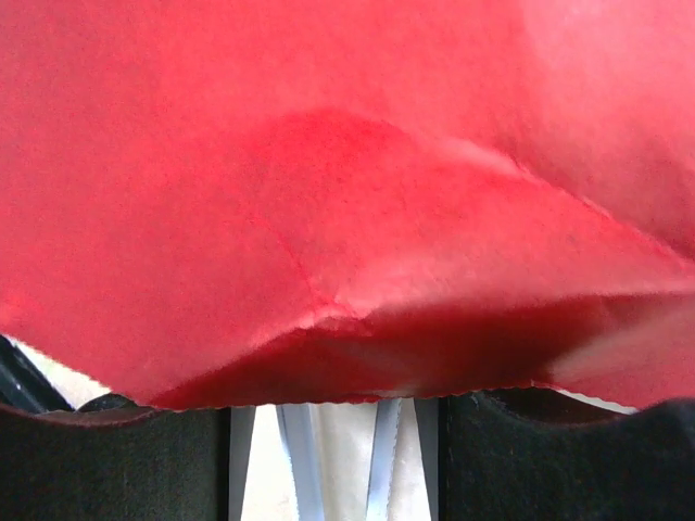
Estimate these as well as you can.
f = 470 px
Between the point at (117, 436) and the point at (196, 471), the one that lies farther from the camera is the point at (196, 471).
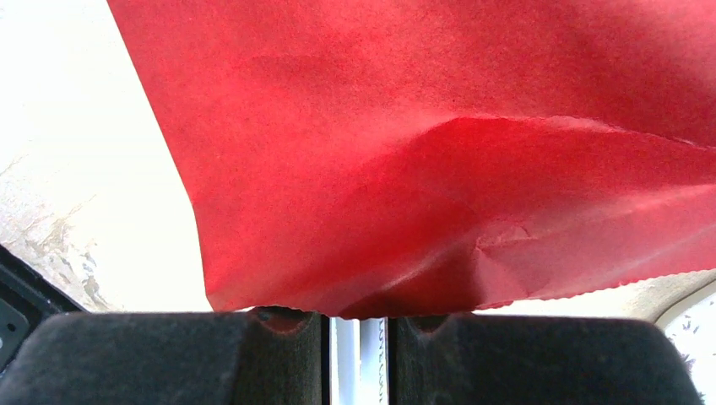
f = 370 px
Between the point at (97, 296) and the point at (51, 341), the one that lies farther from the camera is the point at (97, 296).
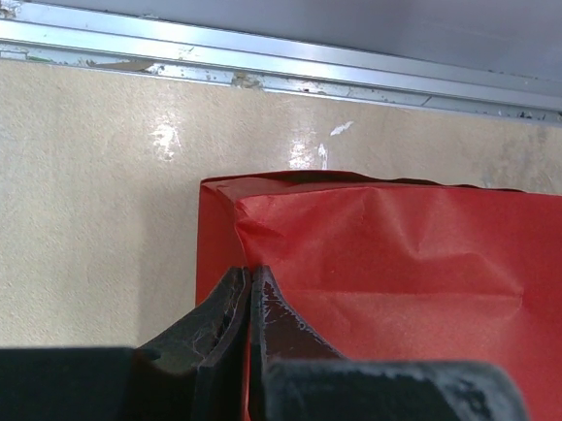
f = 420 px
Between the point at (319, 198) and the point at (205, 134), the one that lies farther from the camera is the point at (205, 134).
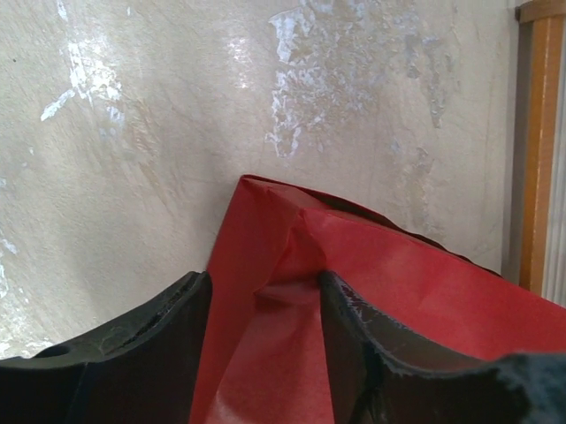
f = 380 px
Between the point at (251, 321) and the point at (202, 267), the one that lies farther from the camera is the point at (202, 267).
